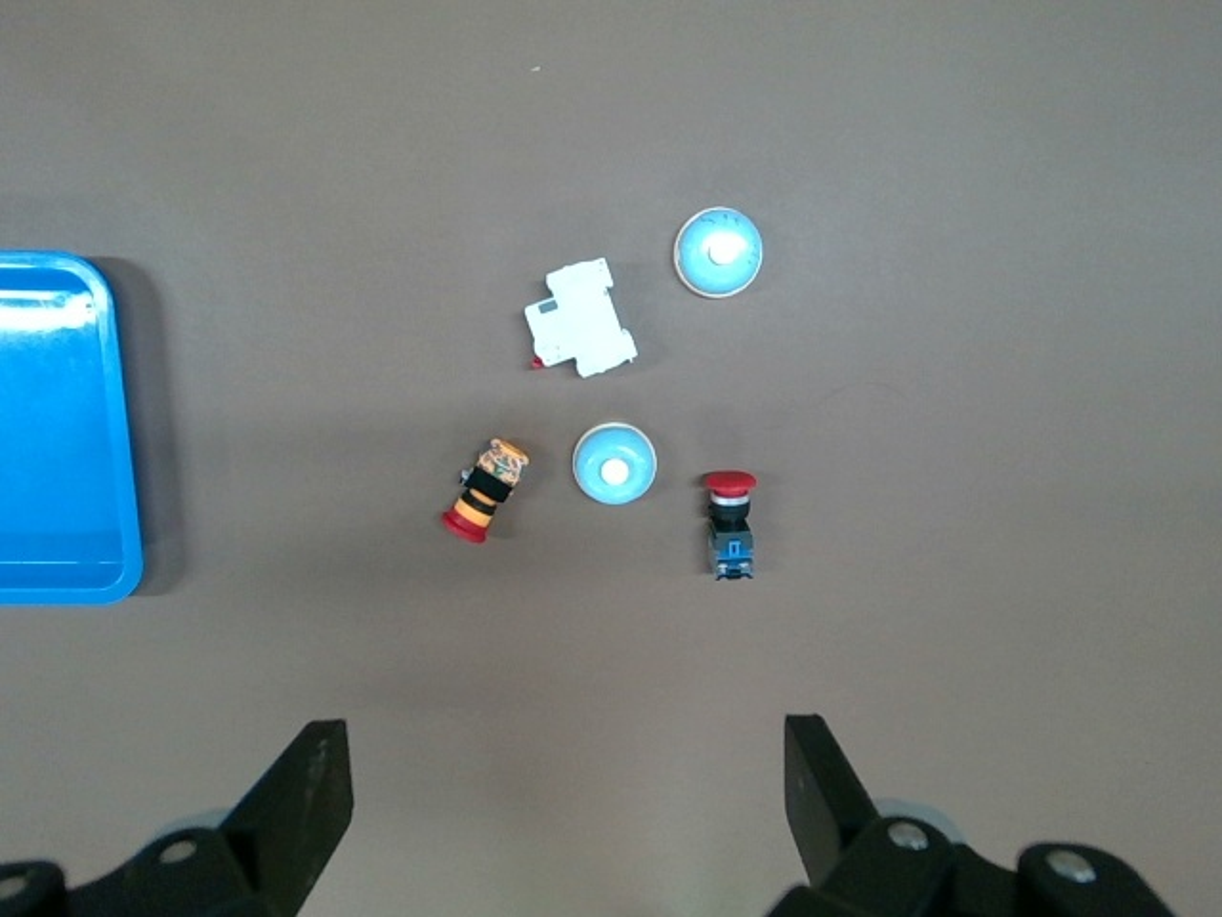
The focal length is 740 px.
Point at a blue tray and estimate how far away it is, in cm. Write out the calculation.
Location: (69, 524)
Edge pixels: (71, 256), (71, 602)
Span in pixels = 602 - 256 = 346 px
True span ≈ 25.9 cm
Depth = focal length * true span / span in pixels = 740 * 25.9 / 346 = 55.4 cm
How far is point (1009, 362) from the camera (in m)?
0.563
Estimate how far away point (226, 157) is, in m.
0.534
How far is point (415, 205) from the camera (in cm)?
54.1
